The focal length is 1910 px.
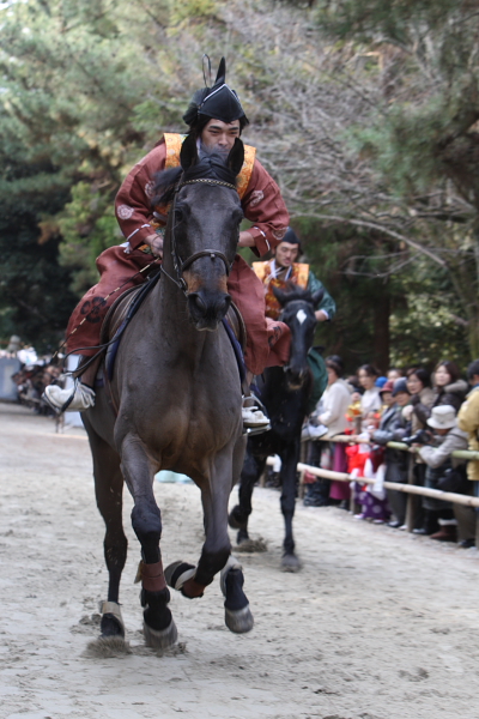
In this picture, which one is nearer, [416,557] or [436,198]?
[416,557]

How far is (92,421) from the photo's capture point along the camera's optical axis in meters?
12.3

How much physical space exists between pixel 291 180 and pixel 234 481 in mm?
20955

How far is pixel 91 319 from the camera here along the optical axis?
1190 centimetres

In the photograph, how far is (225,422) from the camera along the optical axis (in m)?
9.86

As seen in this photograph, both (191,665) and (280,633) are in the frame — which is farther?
(280,633)

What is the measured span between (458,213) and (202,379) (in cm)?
1772

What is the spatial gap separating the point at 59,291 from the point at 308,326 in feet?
174

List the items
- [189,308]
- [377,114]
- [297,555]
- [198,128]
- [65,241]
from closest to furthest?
[189,308] < [198,128] < [297,555] < [377,114] < [65,241]

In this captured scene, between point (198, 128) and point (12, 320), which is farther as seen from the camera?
point (12, 320)

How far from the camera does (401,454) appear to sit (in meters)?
22.7

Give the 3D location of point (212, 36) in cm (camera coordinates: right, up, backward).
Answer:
(-52, 618, -3657)

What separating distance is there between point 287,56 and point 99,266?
20.8 m

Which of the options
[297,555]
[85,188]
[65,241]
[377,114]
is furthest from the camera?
[65,241]

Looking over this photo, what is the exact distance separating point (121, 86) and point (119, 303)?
130ft

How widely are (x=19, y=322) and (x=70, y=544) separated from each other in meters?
55.8

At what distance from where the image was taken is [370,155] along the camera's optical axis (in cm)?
2444

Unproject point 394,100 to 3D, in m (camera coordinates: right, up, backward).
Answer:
(2.16, 3.62, -26.62)

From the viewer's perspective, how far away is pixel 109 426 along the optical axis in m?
11.6

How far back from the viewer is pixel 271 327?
14030mm

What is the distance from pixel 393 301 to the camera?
38118 mm

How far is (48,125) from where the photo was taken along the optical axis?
202 feet

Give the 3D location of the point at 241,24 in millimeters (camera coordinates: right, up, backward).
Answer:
(32, 6044, -34455)
